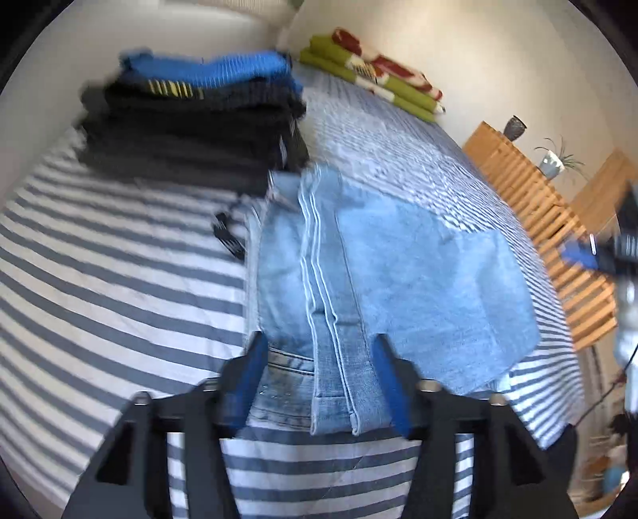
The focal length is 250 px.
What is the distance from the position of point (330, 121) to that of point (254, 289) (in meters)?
0.497

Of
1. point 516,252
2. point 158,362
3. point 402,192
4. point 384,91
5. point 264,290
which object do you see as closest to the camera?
point 158,362

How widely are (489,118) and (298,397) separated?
216.8 cm

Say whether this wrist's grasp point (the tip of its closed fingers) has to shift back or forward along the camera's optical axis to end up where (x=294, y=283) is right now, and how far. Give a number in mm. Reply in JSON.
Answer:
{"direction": "forward", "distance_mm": 58}

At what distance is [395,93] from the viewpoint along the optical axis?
3.659ft

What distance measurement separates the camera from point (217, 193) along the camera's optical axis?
235 millimetres

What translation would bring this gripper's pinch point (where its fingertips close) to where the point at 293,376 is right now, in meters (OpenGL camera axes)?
(-0.017, -0.037, -0.023)

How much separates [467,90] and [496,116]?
0.307 meters

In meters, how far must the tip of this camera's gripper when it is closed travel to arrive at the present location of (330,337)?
0.037

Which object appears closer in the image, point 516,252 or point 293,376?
point 293,376

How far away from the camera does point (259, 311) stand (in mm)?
171

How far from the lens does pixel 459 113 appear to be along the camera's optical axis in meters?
1.383

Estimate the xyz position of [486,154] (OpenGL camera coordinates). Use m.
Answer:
(1.048, 0.718, -1.144)

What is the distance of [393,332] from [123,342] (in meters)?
0.206

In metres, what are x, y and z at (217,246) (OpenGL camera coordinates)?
(-0.089, 0.020, -0.204)

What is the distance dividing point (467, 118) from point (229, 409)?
84.20 inches

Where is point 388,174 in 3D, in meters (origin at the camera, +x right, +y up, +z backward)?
(0.134, 0.182, -0.436)

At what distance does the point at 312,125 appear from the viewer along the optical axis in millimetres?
453

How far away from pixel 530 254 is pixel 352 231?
2.753 feet

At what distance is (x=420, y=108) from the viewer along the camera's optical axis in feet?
3.830

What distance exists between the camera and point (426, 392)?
0.077 meters

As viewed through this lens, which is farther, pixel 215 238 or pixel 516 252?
pixel 516 252

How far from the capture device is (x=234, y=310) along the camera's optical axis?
17.3 centimetres

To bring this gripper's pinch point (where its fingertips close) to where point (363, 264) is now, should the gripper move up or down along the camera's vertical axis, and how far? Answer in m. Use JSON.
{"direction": "up", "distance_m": 0.039}

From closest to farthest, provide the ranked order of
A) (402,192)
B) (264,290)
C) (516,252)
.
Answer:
1. (264,290)
2. (402,192)
3. (516,252)

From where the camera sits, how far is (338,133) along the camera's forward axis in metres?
0.475
